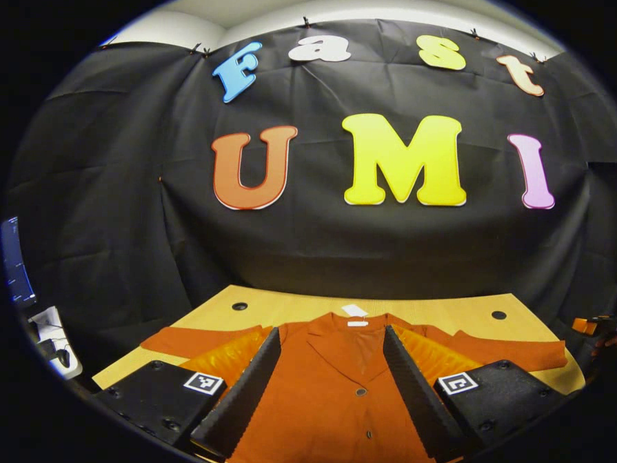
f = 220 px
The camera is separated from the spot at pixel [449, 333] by 0.374 m.
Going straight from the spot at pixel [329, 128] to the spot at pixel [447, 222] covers 0.427 m.
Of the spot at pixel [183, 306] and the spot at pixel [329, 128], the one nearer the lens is the spot at pixel [329, 128].
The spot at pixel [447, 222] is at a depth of 0.485 m.
